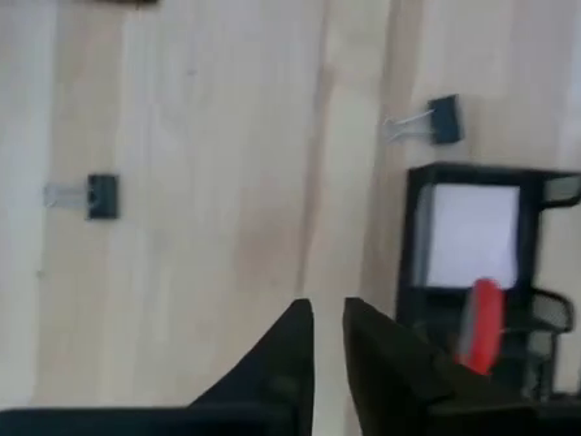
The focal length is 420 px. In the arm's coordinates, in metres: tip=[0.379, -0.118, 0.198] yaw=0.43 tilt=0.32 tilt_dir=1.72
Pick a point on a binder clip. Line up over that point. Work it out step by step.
Binder clip: pixel (441, 130)
Spot straight below the gripper: (274, 254)
Error right in the image: about 0.119 m
Error up in the image: about 0.089 m
Image right, in the arm's axes = (cos(yaw), sin(yaw)) = (cos(0.43), sin(0.43)) = (0.909, 0.417)
Image up, in the arm's axes = (-sin(yaw), cos(yaw)) = (-0.417, 0.909)
Move = error right * image right + error up * image up = 0.119 * (0.909, 0.417) + 0.089 * (-0.417, 0.909) = (0.071, 0.131) m
Target = tip + move = (0.379, -0.118) + (0.071, 0.131) = (0.450, 0.013) m
Distance to move = sqrt(0.071^2 + 0.131^2) = 0.149 m
Lined up to begin with (within 0.02 m)? 0.149 >= 0.02, so no
